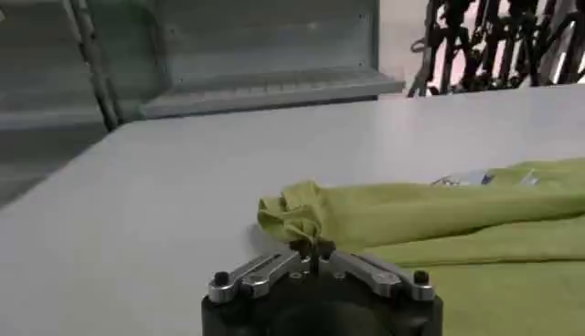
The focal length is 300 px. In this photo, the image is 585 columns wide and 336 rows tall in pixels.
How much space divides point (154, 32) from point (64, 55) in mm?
386

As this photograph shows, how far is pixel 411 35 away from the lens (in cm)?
132.4

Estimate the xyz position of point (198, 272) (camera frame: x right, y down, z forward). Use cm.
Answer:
(-6.8, 7.2, 21.4)

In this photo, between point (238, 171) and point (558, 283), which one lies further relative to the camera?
point (238, 171)

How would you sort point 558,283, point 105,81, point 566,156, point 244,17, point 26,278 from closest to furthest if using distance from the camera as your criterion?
1. point 558,283
2. point 26,278
3. point 566,156
4. point 105,81
5. point 244,17

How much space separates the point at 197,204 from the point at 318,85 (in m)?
0.877

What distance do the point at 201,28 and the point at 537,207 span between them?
129.8 centimetres

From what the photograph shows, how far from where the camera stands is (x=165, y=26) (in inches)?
47.93

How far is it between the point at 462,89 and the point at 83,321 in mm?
1243

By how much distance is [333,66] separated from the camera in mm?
1342

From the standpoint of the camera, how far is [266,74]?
4.271ft

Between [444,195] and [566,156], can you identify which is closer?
[444,195]

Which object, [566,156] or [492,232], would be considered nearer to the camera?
[492,232]

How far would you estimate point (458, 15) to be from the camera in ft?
3.574

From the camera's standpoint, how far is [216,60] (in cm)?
128.4

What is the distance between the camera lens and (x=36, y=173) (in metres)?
1.389

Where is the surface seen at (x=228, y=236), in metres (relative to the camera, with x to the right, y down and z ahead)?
(-0.053, 0.054, 0.248)

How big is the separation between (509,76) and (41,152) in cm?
211.4

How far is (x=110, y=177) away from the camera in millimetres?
370

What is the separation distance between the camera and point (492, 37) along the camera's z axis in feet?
3.655

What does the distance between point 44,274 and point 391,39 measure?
1.422m

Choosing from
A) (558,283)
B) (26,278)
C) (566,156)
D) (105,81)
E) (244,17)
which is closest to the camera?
(558,283)

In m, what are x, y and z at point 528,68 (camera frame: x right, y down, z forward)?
(0.989, -0.437, 1.257)
